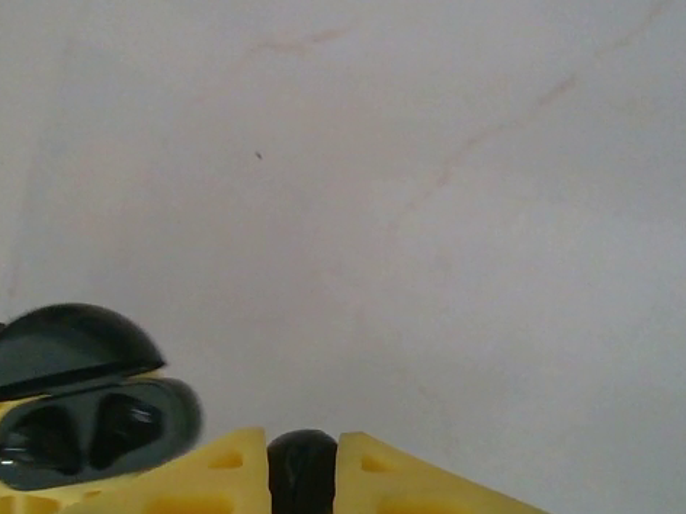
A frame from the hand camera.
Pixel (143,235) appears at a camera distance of 37 cm.
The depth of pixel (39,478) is 12 cm.
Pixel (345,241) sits 29 cm from the camera.
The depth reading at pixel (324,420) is 28 cm.
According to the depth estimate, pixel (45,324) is 12 cm from the camera.
